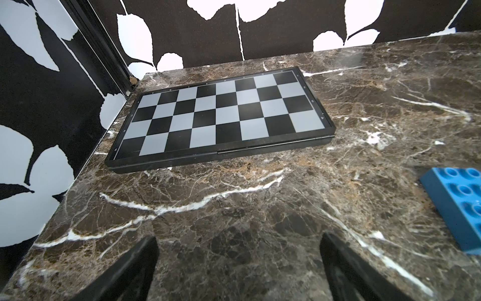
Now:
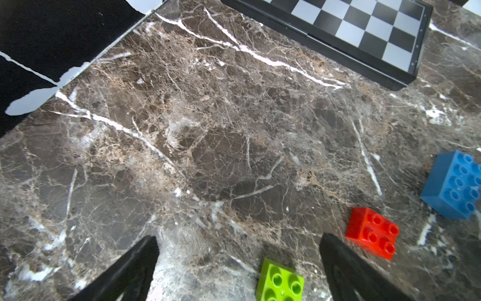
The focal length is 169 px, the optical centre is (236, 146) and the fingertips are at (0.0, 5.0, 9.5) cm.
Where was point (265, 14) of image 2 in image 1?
[167, 160]
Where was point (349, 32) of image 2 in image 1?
[252, 127]
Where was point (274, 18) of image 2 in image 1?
[178, 158]
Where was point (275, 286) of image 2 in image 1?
out of view
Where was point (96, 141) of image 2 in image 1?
out of view
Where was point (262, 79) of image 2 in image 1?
[198, 235]
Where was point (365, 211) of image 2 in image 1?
out of view
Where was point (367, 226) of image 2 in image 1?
out of view
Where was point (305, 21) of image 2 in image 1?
[207, 145]
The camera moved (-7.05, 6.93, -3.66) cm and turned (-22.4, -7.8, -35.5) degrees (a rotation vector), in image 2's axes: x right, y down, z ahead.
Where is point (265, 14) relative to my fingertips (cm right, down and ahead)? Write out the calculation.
Same point in image 1: (167, 160)
Lens distortion: small
Corrected for the turn = (167, 160) rotated by (22.4, 7.8, 35.5) degrees = (212, 58)
Disparity in x = 212 − 265 = -53 px
Pixels from centre = 212 − 236 = -24 px
Depth = (focal length × move right − pixels from centre × move ahead) ÷ disparity = (169 × (-7.05) − (-24) × (-3.66)) ÷ (-53) = (-1191.45 − 87.84) ÷ (-53) = -1279.29 ÷ (-53) = 24.1 cm
Right of the camera ≈ 4.2 cm
Down from the camera ≈ -17.5 cm
From the fingertips = (right, down, depth) − fingertips = (4.2, -17.5, 24.1) − (0.0, 5.0, 9.5) = (4.2, -22.5, 14.6) cm
Between the fingers? no
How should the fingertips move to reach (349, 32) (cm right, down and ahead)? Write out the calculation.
Same point in image 1: (252, 127)
Lens distortion: small, but non-square pixels can throw off triangulation
Depth ≈ 21.9 cm
Right of the camera ≈ 14.7 cm
Down from the camera ≈ -13.8 cm
From the fingertips = (right, down, depth) − fingertips = (14.7, -13.8, 21.9) − (0.0, 5.0, 9.5) = (14.7, -18.8, 12.4) cm
Between the fingers? no
